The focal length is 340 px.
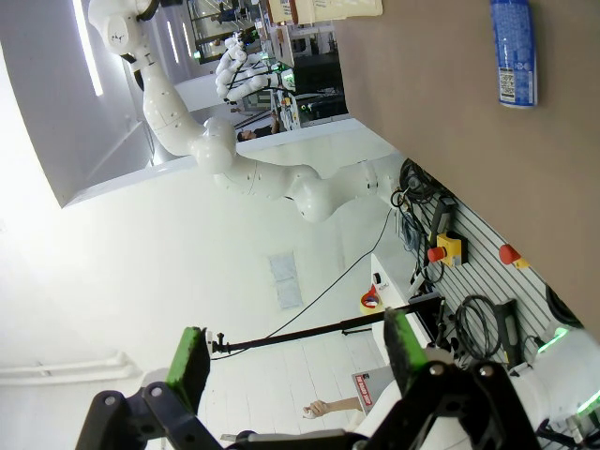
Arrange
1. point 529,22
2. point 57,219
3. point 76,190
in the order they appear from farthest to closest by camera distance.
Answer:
point 76,190
point 57,219
point 529,22

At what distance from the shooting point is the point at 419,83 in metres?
0.60

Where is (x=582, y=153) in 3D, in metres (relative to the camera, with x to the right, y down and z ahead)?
(0.322, -0.089, 0.278)

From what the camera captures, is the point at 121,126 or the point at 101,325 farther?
the point at 121,126

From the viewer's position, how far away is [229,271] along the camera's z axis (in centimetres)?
248.0

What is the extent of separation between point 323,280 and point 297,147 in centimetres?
115.0

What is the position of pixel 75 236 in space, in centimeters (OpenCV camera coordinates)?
(-166.1, 4.0, 211.0)

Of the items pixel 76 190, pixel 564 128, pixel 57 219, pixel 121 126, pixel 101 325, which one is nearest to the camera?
pixel 564 128

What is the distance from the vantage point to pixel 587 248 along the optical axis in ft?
0.98

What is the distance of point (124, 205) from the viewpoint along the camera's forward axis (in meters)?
2.07

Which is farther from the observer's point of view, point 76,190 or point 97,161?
point 97,161

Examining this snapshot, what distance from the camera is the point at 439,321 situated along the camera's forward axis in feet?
3.37

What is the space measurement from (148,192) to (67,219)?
0.71 meters

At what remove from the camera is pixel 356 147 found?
210.4 cm

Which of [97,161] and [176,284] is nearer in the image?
[176,284]

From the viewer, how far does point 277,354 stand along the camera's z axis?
320.6 cm

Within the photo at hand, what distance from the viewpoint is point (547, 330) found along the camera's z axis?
1.787 feet

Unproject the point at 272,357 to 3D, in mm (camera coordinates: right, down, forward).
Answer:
(-274, 1256, 3188)

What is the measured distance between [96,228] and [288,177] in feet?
5.98

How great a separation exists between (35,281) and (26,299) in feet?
1.00

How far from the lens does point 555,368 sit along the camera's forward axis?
0.39m

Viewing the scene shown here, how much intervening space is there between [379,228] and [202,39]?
21.879 feet

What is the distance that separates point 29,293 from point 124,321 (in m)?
0.96
